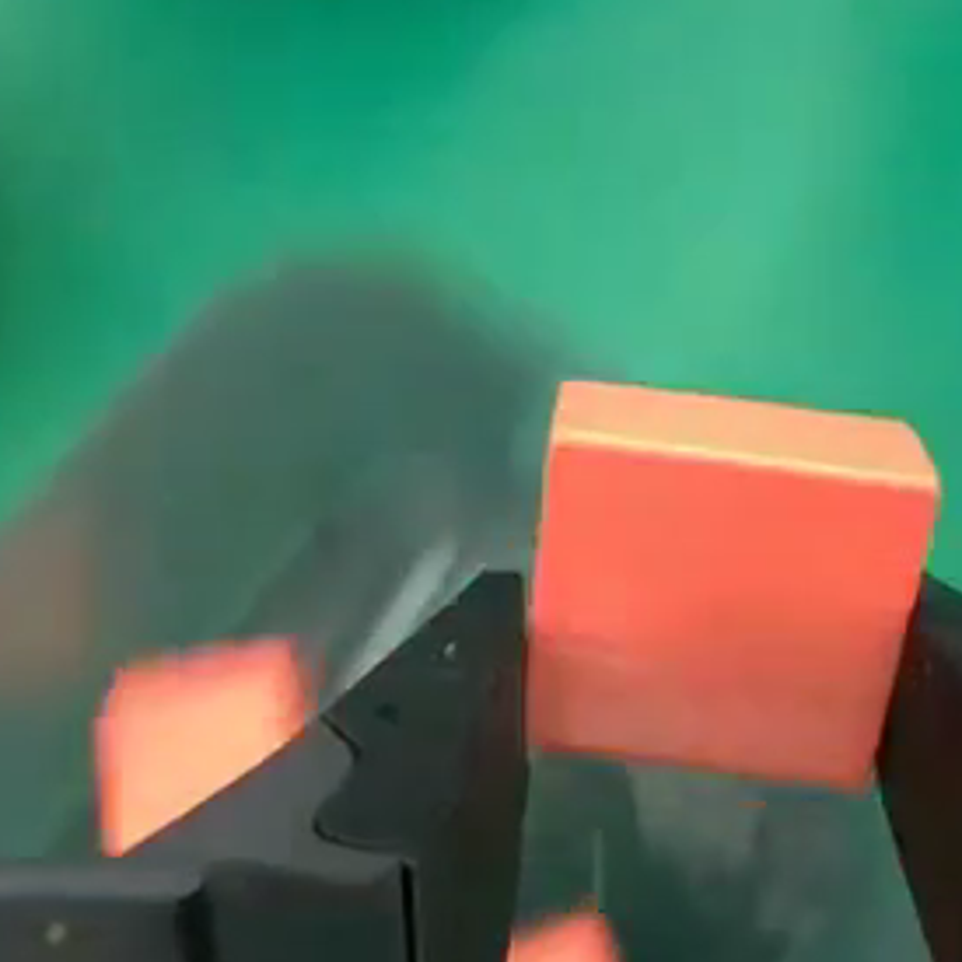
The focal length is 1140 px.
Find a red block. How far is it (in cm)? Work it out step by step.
Location: (725, 578)
Opposite edges: (535, 560), (910, 609)
Apparent span = sqrt((910 - 535)**2 + (609 - 560)**2) = 378 px
Actual span ~ 3.0 cm
Depth = focal length * actual span / apparent span = 1140 * 3.0 / 378 = 9.0 cm
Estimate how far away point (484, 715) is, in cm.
7.6
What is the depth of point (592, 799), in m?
0.229
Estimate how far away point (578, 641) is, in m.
0.093
